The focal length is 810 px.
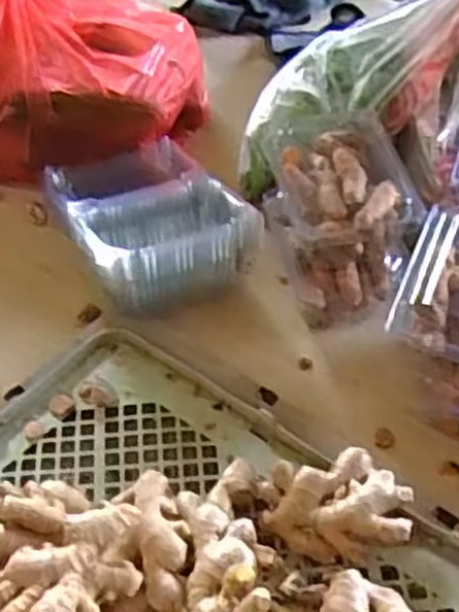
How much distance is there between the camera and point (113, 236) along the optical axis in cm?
75.1

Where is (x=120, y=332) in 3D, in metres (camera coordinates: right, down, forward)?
(-0.094, 0.023, 0.697)

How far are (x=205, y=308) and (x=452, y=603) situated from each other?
33.2 centimetres

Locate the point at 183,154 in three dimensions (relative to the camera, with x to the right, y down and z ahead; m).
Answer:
(-0.048, -0.152, 0.838)

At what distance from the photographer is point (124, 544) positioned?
0.51 metres

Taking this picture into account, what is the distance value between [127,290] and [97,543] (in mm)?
252

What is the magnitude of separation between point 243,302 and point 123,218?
13.4cm

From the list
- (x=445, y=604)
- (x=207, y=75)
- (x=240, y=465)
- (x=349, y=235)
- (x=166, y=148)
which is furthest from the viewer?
(x=207, y=75)

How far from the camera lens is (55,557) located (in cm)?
46.9

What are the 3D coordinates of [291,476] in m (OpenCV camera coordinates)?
(0.043, 0.119, 0.565)

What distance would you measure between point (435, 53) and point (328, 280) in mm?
207

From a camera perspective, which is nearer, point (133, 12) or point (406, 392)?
point (406, 392)

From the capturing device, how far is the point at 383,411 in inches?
26.27

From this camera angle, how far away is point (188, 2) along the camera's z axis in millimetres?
996

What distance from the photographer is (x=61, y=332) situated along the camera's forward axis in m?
0.74

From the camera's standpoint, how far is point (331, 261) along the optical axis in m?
0.71

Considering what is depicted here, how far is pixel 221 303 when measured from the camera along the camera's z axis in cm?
74.9

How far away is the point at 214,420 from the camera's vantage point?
2.078ft

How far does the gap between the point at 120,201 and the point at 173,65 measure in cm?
18.0

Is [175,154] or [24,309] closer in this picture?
[24,309]

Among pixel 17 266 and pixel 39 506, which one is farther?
pixel 17 266

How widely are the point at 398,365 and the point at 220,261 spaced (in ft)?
0.57

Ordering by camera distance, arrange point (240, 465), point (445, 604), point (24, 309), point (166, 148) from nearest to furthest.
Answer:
point (445, 604) → point (240, 465) → point (24, 309) → point (166, 148)
